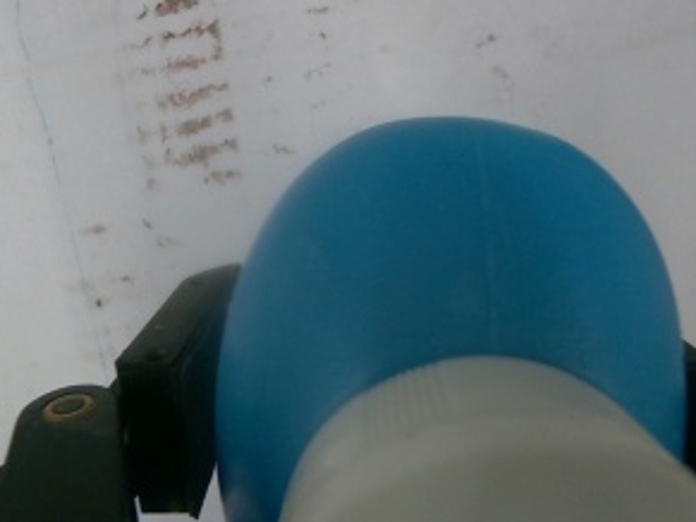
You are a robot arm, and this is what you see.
The spot at pixel (259, 13) from the spot at pixel (96, 29), distance? Use mm.

64 mm.

What is the depth value of the spot at pixel (259, 13)? Use mm.

200 mm.

Depth estimate for the spot at pixel (462, 32), please. Use mm.

201 mm.

Say the depth of the spot at pixel (96, 29). Use mm.

201 mm.

The spot at pixel (89, 63) is how far from the spot at pixel (216, 92)? Use mm.

51 mm.

Is the spot at pixel (149, 156) in excess of 400 mm from the lens? Answer yes or no.

No.

From the camera, how far is the spot at pixel (89, 63)? Use mm.

203 mm.

Is the spot at pixel (216, 92) less than 490 mm from the camera? Answer yes or no.

Yes.

